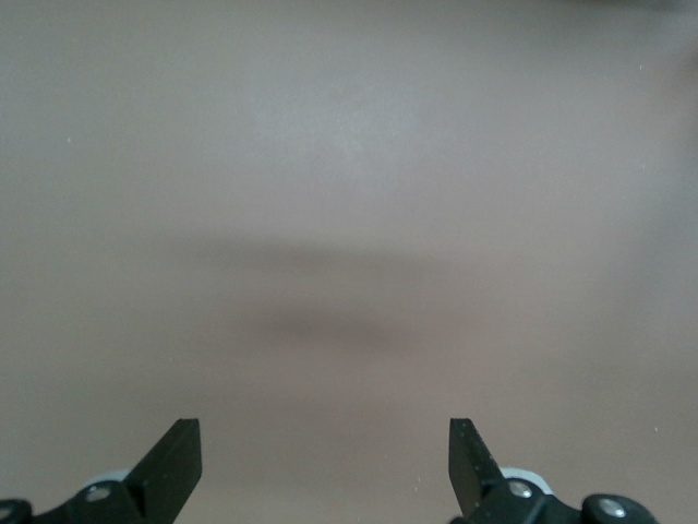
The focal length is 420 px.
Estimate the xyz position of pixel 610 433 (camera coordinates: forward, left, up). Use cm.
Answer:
(59.1, -36.3, -23.6)

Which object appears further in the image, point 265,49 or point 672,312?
point 672,312

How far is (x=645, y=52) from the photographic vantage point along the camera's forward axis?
49.2 centimetres

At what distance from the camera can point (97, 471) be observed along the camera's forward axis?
564 mm

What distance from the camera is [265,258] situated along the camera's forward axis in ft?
1.703

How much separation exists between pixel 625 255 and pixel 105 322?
2.188 ft

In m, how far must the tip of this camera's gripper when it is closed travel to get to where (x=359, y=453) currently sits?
0.456

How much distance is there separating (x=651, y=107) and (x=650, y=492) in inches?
21.20

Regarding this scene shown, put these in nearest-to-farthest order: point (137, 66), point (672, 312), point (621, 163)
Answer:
1. point (137, 66)
2. point (621, 163)
3. point (672, 312)

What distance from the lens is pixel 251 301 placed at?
1.735 feet

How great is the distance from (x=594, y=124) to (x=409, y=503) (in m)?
0.557

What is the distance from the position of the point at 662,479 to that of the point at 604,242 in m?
0.371

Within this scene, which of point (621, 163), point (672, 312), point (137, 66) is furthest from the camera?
point (672, 312)

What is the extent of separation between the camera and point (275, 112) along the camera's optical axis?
48.6cm

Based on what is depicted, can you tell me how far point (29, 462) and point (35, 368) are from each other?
0.134 meters

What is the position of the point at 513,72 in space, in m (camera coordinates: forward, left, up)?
(0.489, -0.187, 0.226)

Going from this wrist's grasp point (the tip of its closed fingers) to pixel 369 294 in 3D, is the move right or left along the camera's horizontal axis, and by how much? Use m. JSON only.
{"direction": "right", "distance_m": 0.031}

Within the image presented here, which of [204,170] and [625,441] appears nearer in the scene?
[204,170]

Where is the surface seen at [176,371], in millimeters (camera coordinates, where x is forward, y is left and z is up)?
(541, 227, -135)

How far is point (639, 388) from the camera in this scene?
579mm

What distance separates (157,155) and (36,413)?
37.3cm

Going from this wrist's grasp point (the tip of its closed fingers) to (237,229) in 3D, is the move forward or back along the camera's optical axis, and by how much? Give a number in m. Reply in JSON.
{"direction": "forward", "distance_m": 0.347}

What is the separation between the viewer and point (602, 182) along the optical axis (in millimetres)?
520

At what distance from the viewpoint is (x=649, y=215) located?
0.531 meters

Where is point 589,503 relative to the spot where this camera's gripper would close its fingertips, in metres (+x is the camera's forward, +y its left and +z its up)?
(-0.068, -0.065, 0.008)

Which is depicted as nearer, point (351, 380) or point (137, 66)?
point (137, 66)

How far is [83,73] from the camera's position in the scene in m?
0.468
